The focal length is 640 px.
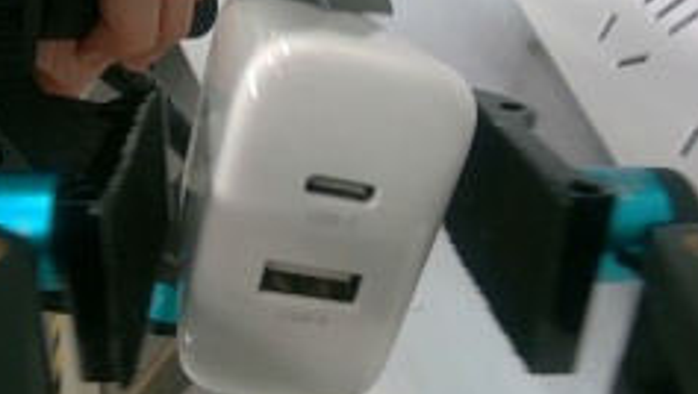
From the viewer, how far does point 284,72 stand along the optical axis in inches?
3.06

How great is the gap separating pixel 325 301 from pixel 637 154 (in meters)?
0.108

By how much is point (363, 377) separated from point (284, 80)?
0.061 m

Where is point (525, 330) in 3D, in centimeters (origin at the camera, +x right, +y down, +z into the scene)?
(2.3, 1.8, 9.1)

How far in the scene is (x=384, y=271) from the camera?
9.4 cm

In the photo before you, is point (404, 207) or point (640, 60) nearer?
point (404, 207)

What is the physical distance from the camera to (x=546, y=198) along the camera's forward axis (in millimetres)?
85

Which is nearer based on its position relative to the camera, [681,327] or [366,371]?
[681,327]

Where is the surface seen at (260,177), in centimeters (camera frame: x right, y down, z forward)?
(-1.2, -0.3, 8.3)

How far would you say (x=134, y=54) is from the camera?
0.613ft

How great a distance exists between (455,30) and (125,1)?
144mm

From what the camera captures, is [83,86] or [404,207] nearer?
[404,207]

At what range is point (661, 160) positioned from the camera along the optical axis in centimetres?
16.4

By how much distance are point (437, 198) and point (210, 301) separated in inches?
1.38

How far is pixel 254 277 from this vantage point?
0.297 feet

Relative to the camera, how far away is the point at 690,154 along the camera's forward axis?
0.525 ft

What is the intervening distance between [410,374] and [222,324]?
5.94 inches

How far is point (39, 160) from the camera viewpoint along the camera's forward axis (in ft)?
0.419

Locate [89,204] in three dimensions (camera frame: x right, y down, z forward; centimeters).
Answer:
(-3.2, 0.1, 7.5)

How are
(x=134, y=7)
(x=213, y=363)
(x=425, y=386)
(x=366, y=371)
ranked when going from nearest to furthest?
(x=213, y=363)
(x=366, y=371)
(x=134, y=7)
(x=425, y=386)

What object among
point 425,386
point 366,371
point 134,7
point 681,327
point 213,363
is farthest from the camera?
point 425,386

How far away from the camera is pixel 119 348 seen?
0.081 m

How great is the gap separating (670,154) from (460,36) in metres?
0.120
